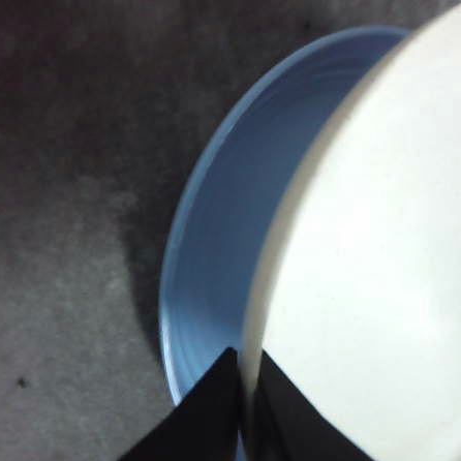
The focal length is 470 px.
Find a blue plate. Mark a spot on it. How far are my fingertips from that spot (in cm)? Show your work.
Where the fingertips would meet: pixel (249, 361), depth ≈ 12.3 cm
Blue plate: pixel (218, 249), depth ≈ 17.7 cm
Forward = object depth − fingertip depth = 17.7 − 12.3 = 5.4 cm
Right of the fingertips ≈ -1.1 cm
Down from the fingertips ≈ -2.9 cm
Straight-line distance = √(forward² + right² + down²) = √(5.4² + (-1.1)² + (-2.9)²) = 6.2 cm
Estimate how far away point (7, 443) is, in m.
0.159
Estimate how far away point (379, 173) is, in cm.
13.3
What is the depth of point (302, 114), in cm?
18.2
